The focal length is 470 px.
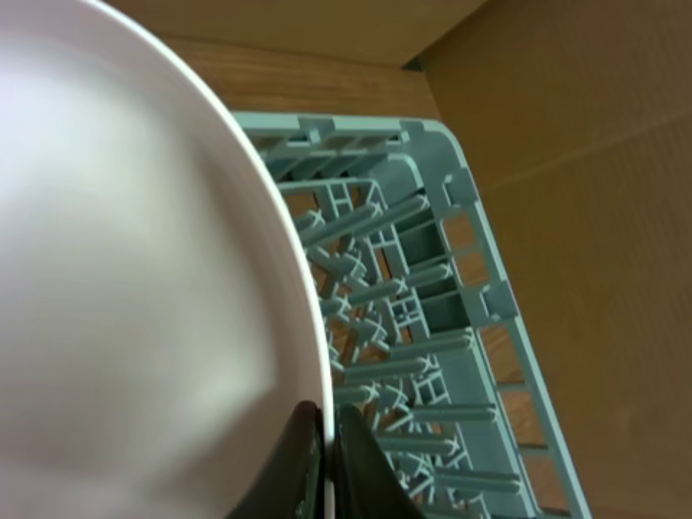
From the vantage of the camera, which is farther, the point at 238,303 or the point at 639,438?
the point at 639,438

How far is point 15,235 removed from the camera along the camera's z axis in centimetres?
11.9

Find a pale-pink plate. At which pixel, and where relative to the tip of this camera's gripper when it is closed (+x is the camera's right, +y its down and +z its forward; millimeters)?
[56, 290], offset (-73, -26, 27)

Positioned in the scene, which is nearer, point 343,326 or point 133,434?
point 133,434

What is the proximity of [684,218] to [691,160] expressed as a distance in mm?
52

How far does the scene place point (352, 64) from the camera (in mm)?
513

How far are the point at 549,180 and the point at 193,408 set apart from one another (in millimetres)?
489

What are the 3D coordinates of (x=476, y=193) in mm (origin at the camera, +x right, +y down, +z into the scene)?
(107, -54, 390)

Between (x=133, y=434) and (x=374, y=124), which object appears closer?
(x=133, y=434)

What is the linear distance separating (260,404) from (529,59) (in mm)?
513

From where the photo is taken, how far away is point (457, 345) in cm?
34.8

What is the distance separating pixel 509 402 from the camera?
0.379 metres

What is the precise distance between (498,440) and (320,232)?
21.6 cm

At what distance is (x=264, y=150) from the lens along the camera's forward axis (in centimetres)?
28.5

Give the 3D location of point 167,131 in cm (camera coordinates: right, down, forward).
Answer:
(-4.4, -3.1, 11.3)

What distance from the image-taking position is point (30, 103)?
112mm

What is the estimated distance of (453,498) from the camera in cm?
37.3

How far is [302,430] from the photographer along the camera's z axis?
80 millimetres
